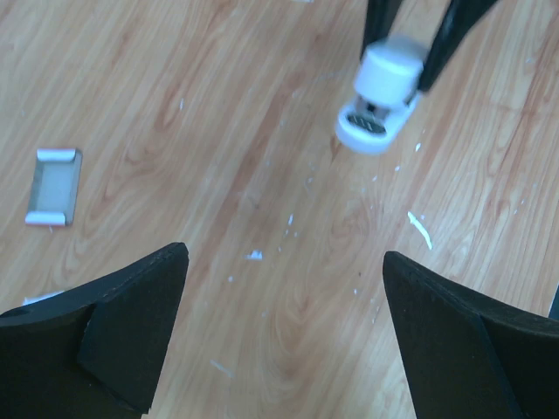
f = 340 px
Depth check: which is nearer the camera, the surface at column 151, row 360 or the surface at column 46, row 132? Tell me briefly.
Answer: Should be the surface at column 151, row 360.
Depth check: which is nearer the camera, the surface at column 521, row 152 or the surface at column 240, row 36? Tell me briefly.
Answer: Should be the surface at column 521, row 152.
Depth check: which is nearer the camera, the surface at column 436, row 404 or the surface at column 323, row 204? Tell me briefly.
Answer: Should be the surface at column 436, row 404.
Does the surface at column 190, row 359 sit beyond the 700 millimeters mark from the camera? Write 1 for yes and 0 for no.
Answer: 0
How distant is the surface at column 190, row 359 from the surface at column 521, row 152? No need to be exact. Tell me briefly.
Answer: Best guess: 323 millimeters.
